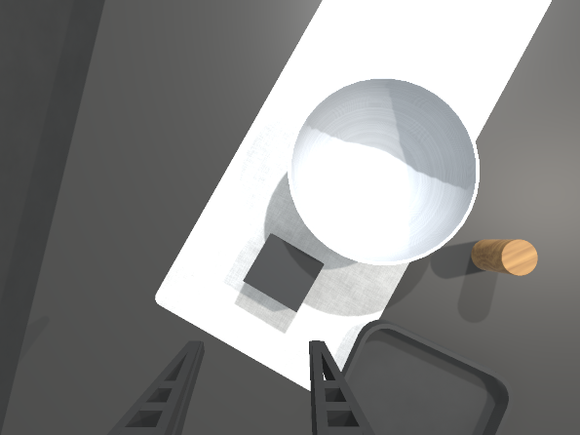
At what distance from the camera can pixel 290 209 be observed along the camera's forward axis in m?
0.464

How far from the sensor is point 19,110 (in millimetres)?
621

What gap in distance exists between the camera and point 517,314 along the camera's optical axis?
0.453 meters

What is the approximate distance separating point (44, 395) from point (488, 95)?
0.599 m

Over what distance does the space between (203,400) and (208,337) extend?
6.8 cm

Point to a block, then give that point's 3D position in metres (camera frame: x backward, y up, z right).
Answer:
[284,272], at (-0.426, -0.057, -0.006)

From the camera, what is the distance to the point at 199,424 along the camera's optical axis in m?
0.454

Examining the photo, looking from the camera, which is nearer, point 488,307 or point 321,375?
point 321,375

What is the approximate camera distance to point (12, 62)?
587 mm

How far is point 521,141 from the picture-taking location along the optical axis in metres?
0.463

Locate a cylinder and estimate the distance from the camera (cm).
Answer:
[505,257], 38.9 cm

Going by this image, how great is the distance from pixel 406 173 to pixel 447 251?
0.322 feet

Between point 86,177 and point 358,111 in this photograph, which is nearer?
point 358,111

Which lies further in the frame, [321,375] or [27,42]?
[27,42]

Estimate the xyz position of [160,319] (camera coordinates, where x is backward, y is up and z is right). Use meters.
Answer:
(-0.461, -0.113, -0.144)

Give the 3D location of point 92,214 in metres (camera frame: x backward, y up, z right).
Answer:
(-0.469, 0.004, -0.223)

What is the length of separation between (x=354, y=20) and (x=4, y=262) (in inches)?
24.73

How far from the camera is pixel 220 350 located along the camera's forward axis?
1.502ft

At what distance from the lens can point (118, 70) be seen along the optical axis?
477 mm

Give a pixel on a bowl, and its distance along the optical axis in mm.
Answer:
(383,170), 461 mm
